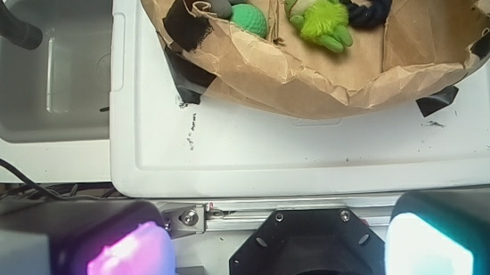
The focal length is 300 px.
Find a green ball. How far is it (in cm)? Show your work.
Position in the image: (248, 17)
Edges: (232, 9), (266, 26)
Apparent size = √((266 − 232)² + (26 − 9)²) = 38 px
Real size ≈ 3.3 cm
Distance = focal length × real size / apparent size = 300 × 3.3 / 38 = 26.1 cm
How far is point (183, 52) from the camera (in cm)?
18.4
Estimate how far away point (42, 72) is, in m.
0.35
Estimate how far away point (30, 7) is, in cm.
34.1
